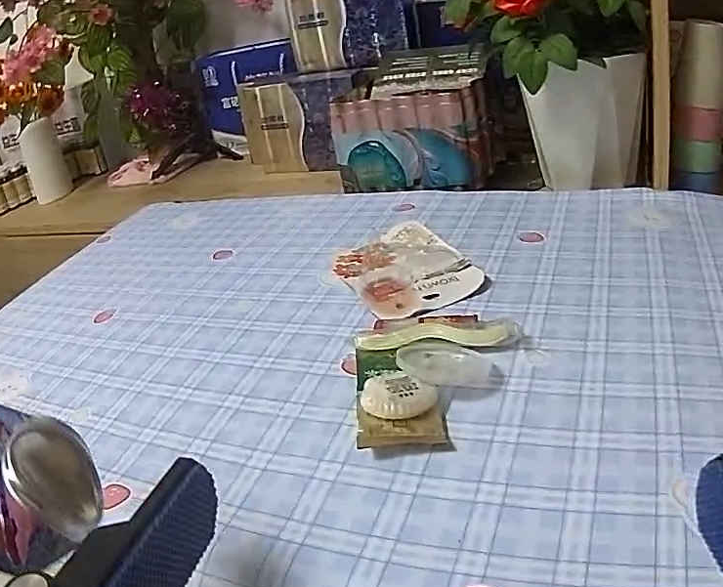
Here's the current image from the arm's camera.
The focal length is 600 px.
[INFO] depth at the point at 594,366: 40.3 cm
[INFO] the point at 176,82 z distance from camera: 115.5 cm
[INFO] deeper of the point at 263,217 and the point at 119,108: the point at 119,108
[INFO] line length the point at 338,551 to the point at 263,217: 55.3 cm
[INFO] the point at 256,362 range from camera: 48.8 cm
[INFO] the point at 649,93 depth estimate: 66.4 cm
